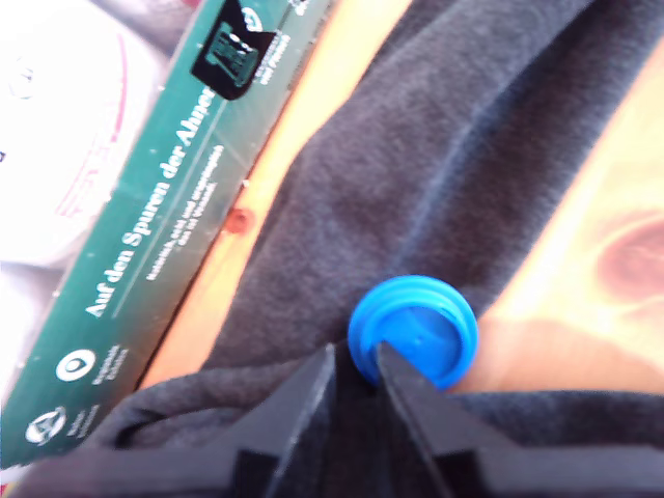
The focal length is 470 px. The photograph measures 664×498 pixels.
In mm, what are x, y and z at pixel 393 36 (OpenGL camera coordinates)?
(20, 72, -161)

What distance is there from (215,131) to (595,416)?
5.61 inches

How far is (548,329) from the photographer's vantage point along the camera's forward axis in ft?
0.417

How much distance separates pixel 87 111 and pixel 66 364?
0.286ft

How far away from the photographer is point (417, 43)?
130mm

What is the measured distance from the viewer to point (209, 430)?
0.127 metres

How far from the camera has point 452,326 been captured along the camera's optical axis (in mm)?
120

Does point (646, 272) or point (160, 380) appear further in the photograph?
point (160, 380)

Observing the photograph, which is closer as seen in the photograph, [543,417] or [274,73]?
[543,417]

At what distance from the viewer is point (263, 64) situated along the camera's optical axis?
17.0 centimetres

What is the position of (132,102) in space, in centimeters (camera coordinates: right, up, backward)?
(-6.3, 4.5, -14.6)

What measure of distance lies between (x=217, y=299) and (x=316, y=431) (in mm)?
95

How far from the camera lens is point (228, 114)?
0.551 ft

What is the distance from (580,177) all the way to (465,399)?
0.226 feet

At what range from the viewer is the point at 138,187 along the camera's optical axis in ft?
0.504

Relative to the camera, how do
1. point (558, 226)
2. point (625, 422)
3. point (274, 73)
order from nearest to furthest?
1. point (625, 422)
2. point (558, 226)
3. point (274, 73)

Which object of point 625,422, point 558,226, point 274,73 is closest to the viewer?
point 625,422

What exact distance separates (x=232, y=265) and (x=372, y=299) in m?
0.081

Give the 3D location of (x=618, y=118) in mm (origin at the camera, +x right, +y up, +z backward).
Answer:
(78, 36, -130)

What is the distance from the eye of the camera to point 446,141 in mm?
119

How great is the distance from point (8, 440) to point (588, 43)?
218 millimetres

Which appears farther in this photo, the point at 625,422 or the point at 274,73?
the point at 274,73

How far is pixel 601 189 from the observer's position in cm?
12.8
